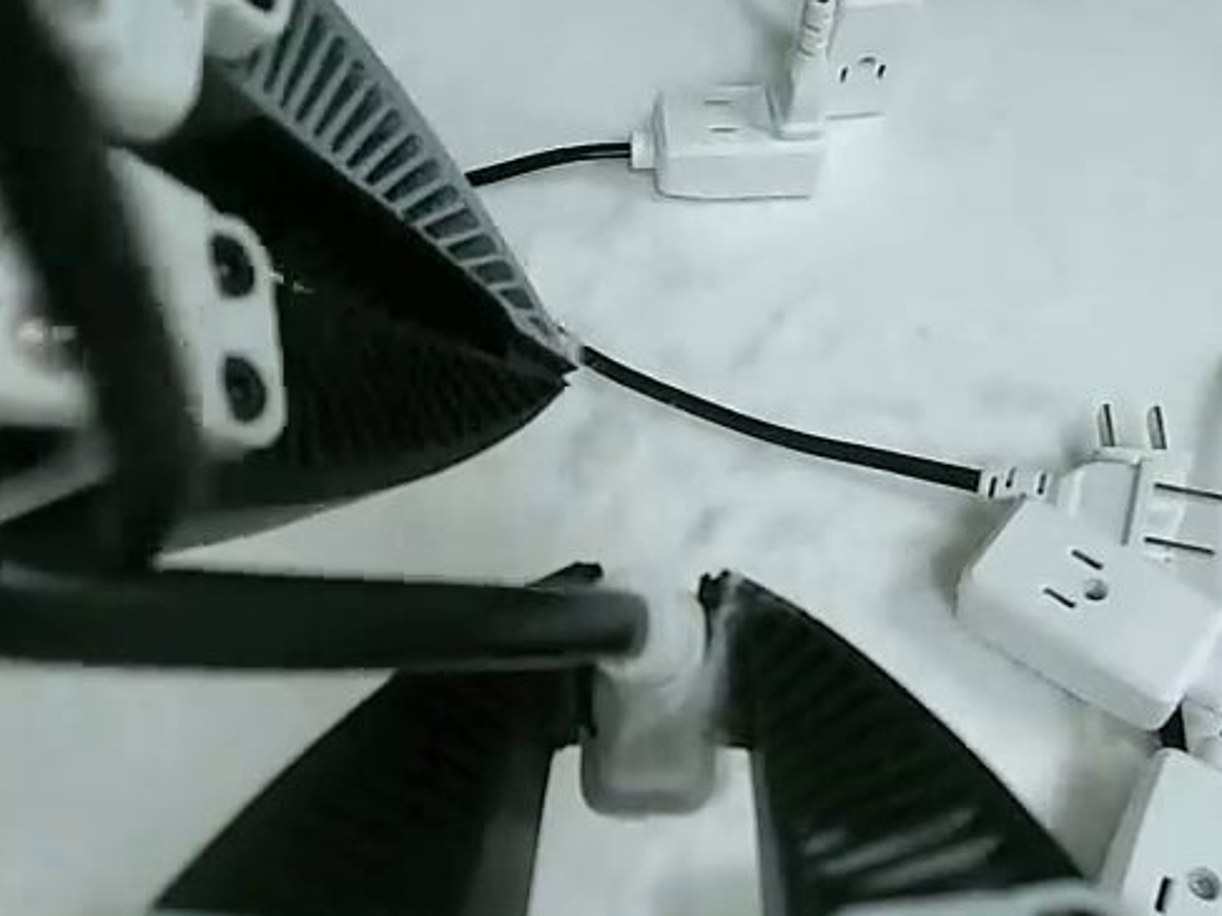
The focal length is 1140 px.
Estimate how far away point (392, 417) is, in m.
0.109
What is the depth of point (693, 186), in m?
0.326
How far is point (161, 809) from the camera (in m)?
0.230
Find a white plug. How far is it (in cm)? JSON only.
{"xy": [641, 734], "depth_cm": 11.8}
